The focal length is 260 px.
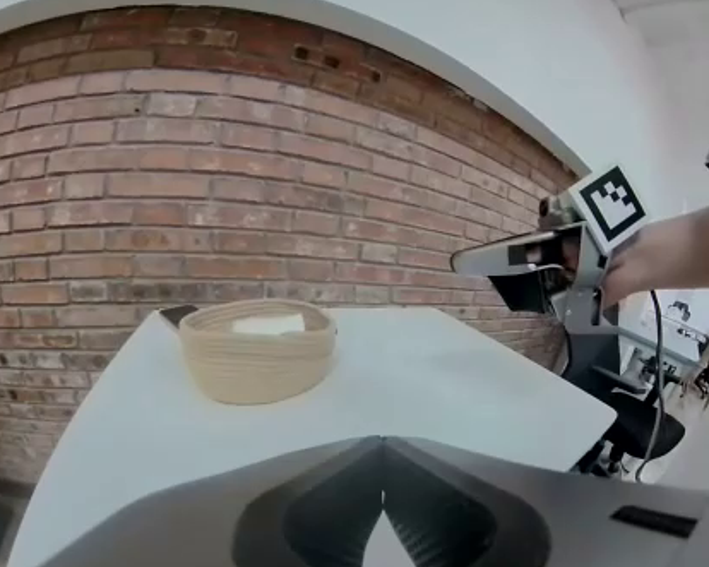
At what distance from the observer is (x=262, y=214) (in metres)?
0.577

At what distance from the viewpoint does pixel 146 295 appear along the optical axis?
513 mm

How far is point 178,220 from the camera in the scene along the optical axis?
512 mm

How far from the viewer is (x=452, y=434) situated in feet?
0.865

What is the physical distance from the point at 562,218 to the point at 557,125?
85.3 cm

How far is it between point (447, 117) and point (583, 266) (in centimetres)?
70.3

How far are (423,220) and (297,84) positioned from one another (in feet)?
1.568

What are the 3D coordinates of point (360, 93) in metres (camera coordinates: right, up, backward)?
(0.005, 0.476, -0.581)

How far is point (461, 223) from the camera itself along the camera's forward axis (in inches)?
30.90

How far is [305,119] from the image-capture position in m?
0.557

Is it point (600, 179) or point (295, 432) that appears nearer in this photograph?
point (600, 179)

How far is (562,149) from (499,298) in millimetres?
648

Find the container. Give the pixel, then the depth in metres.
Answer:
(259, 362), 0.279 metres

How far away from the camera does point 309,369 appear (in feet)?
1.040

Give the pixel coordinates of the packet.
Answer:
(269, 328)

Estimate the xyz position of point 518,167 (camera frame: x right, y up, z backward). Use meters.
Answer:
(0.592, 0.451, -0.820)

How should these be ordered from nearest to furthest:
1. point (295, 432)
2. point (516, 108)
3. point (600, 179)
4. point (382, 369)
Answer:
point (600, 179) → point (295, 432) → point (382, 369) → point (516, 108)

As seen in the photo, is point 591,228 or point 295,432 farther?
point 295,432

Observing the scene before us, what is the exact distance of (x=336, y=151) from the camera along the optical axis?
0.600 metres
